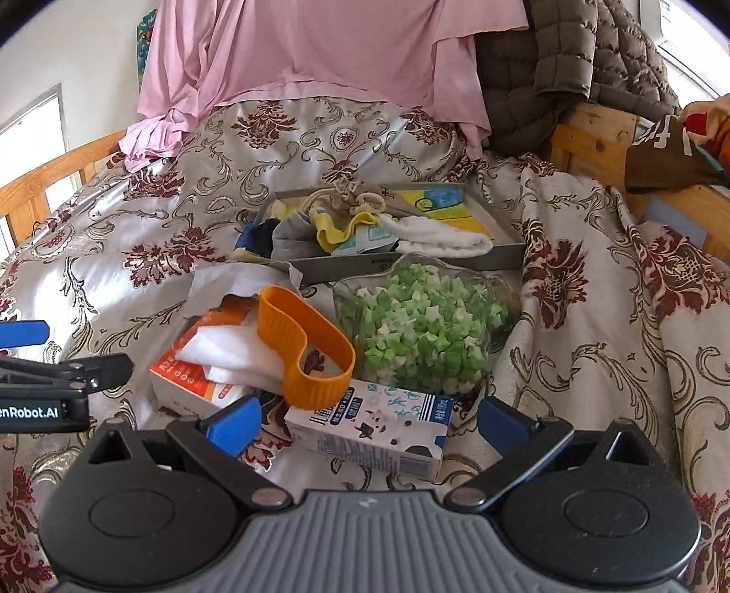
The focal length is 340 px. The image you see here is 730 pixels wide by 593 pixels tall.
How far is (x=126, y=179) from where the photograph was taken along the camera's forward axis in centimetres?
47.8

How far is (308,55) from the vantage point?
78.0 cm

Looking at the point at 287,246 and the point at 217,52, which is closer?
the point at 287,246

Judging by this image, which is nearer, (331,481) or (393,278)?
(331,481)

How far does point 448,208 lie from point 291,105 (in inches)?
17.96

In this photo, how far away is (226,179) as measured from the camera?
0.556 meters

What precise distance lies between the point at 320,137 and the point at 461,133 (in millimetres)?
318

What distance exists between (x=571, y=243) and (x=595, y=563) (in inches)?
17.04

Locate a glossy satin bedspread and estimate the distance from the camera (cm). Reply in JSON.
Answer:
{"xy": [594, 319], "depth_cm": 26.2}

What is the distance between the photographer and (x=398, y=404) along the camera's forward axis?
0.752 feet

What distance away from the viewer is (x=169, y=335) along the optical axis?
11.30 inches

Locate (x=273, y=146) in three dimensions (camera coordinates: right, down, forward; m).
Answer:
(-0.195, -0.348, 0.608)

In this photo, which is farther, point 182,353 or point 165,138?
point 165,138

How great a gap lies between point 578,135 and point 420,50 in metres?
0.571

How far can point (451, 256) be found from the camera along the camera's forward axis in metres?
0.334

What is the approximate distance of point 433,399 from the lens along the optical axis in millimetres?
230

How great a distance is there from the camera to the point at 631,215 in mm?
335

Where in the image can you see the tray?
(497,255)

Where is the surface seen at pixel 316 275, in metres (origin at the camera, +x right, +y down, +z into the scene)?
(-0.059, -0.047, 0.376)
